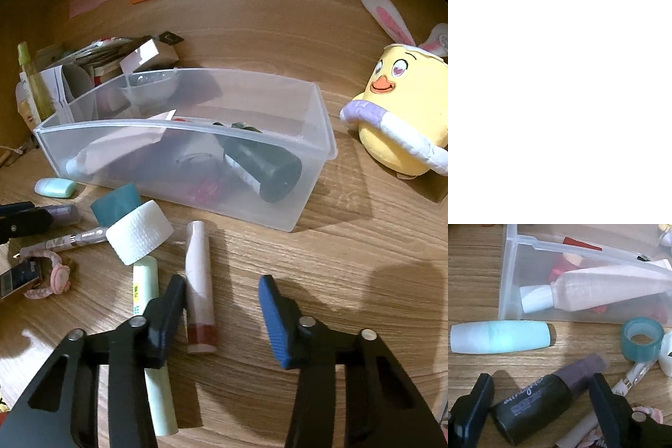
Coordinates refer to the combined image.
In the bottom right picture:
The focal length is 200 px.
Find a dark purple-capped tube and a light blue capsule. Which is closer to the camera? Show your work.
Dark purple-capped tube: pixel (542, 403), depth ≈ 10.2 cm
Light blue capsule: pixel (501, 336), depth ≈ 13.5 cm
Compare the depths: 10.2 < 13.5
Closer to the camera: dark purple-capped tube
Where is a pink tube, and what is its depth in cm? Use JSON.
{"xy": [610, 290], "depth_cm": 14.0}
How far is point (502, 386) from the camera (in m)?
0.128
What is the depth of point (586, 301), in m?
0.149
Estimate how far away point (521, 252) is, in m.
0.100
